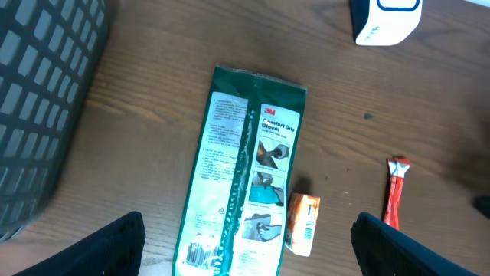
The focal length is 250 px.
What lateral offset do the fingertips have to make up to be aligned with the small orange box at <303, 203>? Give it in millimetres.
Close to 74 millimetres right.
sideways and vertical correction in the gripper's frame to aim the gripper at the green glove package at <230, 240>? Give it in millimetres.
The gripper should go 20 millimetres left and 179 millimetres down.
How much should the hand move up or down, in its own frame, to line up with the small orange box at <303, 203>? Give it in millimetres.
The up/down move of the end effector in its own frame that lines it up with the small orange box at <303, 203> is 146 millimetres down.
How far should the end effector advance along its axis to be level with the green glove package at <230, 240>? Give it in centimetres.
The green glove package at <230, 240>: 15.2 centimetres.
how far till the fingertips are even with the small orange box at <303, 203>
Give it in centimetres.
Around 18.2 centimetres to go.
